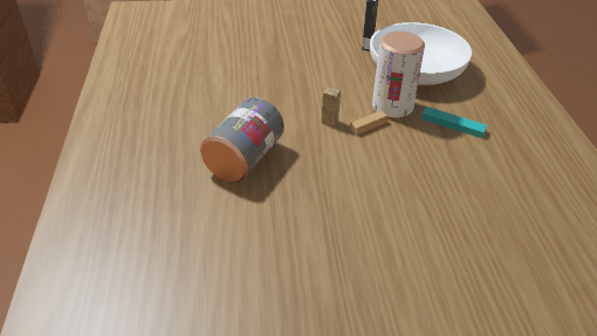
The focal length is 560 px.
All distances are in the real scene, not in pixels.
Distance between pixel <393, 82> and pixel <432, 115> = 9 cm
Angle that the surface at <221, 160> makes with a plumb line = 0°
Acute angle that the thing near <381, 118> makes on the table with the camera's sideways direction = 33°
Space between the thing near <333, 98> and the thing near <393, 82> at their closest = 6 cm
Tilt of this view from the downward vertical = 48°
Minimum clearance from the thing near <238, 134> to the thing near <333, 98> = 8 cm
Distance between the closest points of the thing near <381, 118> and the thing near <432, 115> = 6 cm
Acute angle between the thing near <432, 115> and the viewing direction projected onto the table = 62°
